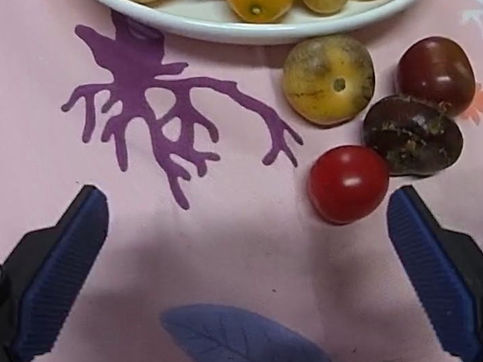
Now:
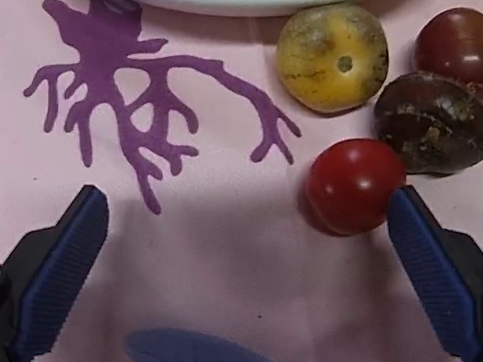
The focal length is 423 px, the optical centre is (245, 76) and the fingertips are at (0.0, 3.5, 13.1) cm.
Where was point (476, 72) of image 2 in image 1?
[447, 91]
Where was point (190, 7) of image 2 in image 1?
[208, 36]
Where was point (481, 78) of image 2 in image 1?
[451, 97]
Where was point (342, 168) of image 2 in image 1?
[336, 169]
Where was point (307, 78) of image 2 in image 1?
[309, 96]
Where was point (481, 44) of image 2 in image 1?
[452, 67]
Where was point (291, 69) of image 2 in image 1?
[296, 89]
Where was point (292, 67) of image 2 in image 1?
[296, 87]
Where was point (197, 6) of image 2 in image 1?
[214, 36]
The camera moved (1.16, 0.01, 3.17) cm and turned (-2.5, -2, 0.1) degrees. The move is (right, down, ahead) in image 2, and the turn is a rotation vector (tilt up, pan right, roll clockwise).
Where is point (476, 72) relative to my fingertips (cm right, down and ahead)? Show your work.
Same point in image 1: (447, 91)
Lens distortion: too large to triangulate
Depth by eye ~ 13.8 cm
Right of the camera ~ 8.4 cm
Down from the camera ~ -0.1 cm
From the fingertips = (right, down, depth) - fingertips = (8.4, -0.1, 13.8) - (0.0, 3.5, 13.1) = (8.4, -3.6, 0.7) cm
Between the fingers? no
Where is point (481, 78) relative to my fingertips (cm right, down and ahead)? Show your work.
Same point in image 1: (451, 97)
Lens distortion: too large to triangulate
Depth by eye ~ 13.9 cm
Right of the camera ~ 8.7 cm
Down from the camera ~ 0.1 cm
From the fingertips = (right, down, depth) - fingertips = (8.7, 0.1, 13.9) - (0.0, 3.5, 13.1) = (8.7, -3.4, 0.8) cm
Between the fingers? no
